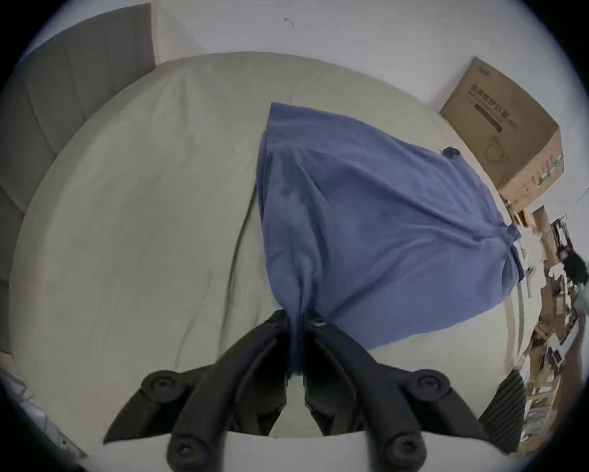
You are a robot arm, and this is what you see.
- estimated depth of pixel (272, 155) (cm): 18
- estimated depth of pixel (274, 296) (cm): 13
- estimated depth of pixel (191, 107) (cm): 22
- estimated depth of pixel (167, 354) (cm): 10
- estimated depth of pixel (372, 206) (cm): 18
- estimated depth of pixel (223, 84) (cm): 28
